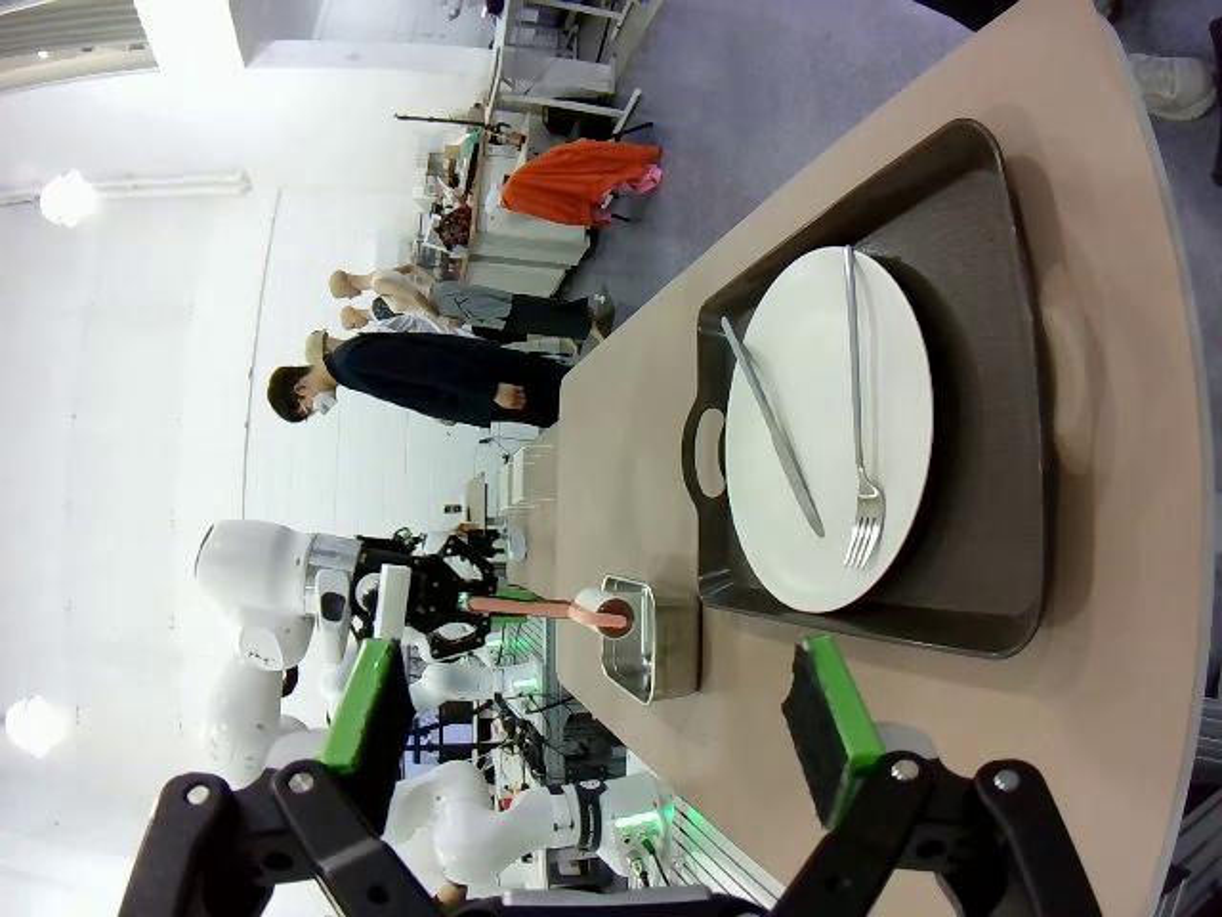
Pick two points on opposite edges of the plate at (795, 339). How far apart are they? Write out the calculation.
Actual size ~ 24.3 cm
Opposite edges: (812, 612), (843, 268)
Size in pixels = sqrt((843 - 812)**2 + (612 - 268)**2) = 345 px
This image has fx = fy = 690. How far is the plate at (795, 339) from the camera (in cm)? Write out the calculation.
Depth = focal length * actual size / size in pixels = 690 * 24.3 / 345 = 48.6 cm
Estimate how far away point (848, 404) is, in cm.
45.2
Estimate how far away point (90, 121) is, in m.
3.271
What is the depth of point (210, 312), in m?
4.028
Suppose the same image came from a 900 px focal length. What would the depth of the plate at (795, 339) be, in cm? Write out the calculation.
Depth = focal length * actual size / size in pixels = 900 * 24.3 / 345 = 63.4 cm
